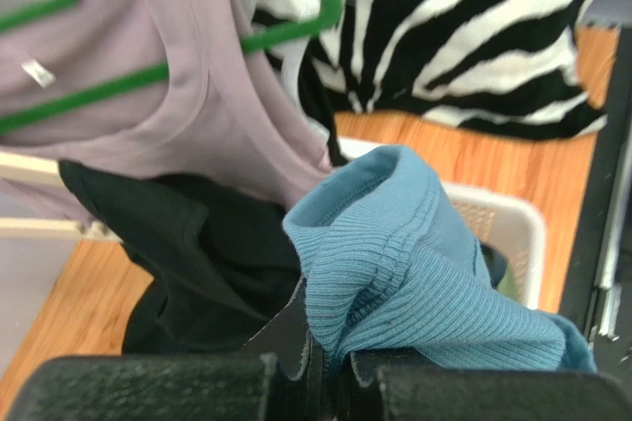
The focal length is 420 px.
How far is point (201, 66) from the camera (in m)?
0.255
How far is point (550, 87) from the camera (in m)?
0.533
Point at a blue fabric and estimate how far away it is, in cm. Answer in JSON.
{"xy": [400, 294], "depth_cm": 8.3}
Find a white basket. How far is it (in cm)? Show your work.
Position in the image: (504, 221)
Edge pixels: (490, 245), (539, 212)
Apparent size = sqrt((539 - 490)^2 + (245 - 212)^2) = 59 px
Real size: about 6.7 cm
Depth = focal length * real size / apparent size = 420 * 6.7 / 59 = 47.7 cm
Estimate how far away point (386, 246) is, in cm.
8.5
